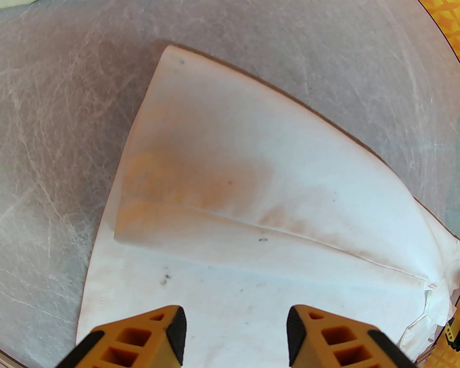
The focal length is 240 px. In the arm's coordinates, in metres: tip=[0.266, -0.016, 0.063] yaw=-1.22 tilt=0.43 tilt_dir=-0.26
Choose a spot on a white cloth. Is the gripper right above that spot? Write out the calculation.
White cloth: at (251, 179)
Where the gripper would land: (193, 254)
Offset right in the image ≈ 0.037 m
Offset up in the image ≈ 0.045 m
Image right, in the arm's axes = (cos(yaw), sin(yaw)) = (cos(-1.22), sin(-1.22)) = (0.344, -0.939)
Image up, in the arm's axes = (-sin(yaw), cos(yaw)) = (0.939, 0.344)
Move = offset right × image right + offset up × image up = 0.037 × (0.344, -0.939) + 0.045 × (0.939, 0.344) = (0.055, -0.019) m
Target = tip + move = (0.266, -0.016) + (0.055, -0.019) = (0.321, -0.035) m
Distance to move = √(0.055² + (-0.019)²) = 0.058 m
Lined up (within 0.02 m)? 0.058 ≥ 0.02, so no
